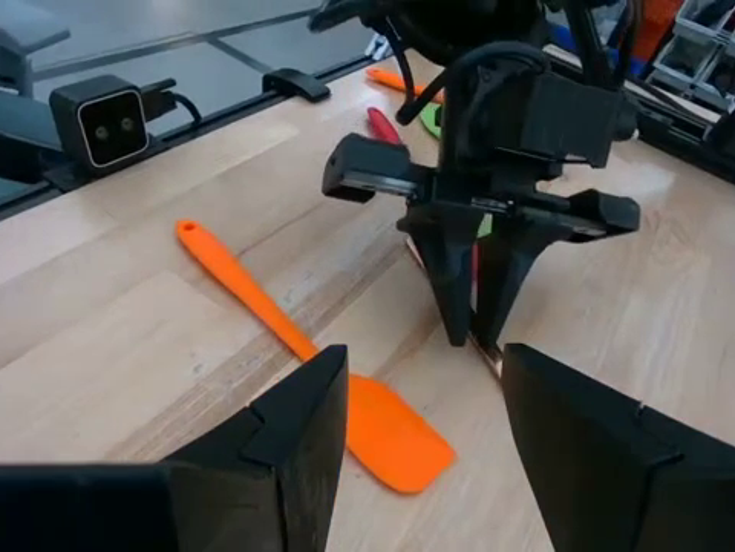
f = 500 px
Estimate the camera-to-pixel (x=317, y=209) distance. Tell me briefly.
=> Its depth is about 0.348 m.
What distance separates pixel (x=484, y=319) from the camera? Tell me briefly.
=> Estimated at 0.281 m.
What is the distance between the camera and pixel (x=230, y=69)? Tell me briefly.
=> Close to 2.249 m.
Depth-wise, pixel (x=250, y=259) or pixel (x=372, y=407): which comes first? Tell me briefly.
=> It looks like pixel (x=372, y=407) is nearer.
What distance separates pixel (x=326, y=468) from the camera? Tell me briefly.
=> It's 0.083 m away.
